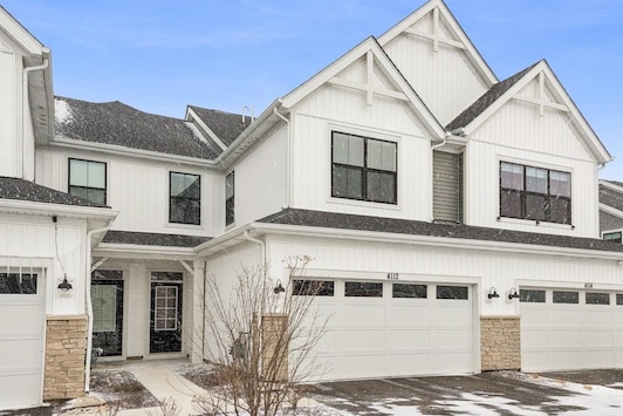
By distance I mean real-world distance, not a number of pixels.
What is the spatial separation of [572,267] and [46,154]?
44.4 ft

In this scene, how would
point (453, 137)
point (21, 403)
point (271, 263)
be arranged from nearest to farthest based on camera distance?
point (21, 403) → point (271, 263) → point (453, 137)

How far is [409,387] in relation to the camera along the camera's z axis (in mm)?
11259

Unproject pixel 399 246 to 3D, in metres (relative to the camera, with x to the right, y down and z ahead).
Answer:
(1.90, 0.83, 12.61)

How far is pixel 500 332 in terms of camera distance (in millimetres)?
13509

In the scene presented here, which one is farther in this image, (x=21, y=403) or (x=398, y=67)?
(x=398, y=67)

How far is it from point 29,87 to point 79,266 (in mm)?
4249

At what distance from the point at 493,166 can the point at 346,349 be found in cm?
670

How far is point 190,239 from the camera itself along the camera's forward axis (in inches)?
635

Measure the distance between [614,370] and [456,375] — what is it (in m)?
4.69

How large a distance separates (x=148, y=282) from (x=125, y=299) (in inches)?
28.4

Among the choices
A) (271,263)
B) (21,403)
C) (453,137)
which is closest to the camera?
(21,403)

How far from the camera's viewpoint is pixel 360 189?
13730 mm

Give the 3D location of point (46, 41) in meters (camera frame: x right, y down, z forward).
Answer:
(-4.93, -3.09, 11.00)

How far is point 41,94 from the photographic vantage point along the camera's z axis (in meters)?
12.2

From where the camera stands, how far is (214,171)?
683 inches

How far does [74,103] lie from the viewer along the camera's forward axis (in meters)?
18.2

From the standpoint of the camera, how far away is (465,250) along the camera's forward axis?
1335 cm

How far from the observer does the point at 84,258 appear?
10.1m

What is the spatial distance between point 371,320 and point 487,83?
903cm

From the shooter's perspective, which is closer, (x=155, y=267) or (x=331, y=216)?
(x=331, y=216)

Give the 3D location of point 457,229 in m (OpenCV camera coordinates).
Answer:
(3.53, 0.51, 14.15)

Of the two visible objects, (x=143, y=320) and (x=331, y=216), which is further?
(x=143, y=320)
